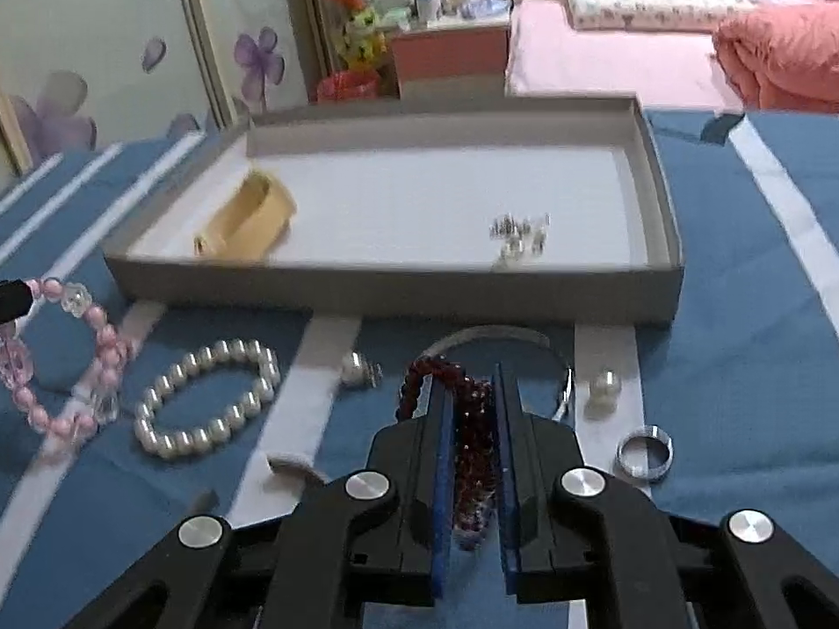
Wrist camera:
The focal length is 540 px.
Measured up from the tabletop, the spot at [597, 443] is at 0.0 cm.
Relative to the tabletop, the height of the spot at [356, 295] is 1.6 cm.
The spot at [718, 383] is 0.0 cm above the tabletop.
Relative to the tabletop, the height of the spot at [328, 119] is 2.3 cm.
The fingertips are 7.6 cm off the tabletop.
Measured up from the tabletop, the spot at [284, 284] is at 2.1 cm.
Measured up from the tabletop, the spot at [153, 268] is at 2.9 cm.
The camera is 18.2 cm above the tabletop.
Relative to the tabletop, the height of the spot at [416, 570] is 11.2 cm.
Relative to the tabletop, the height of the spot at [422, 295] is 1.8 cm.
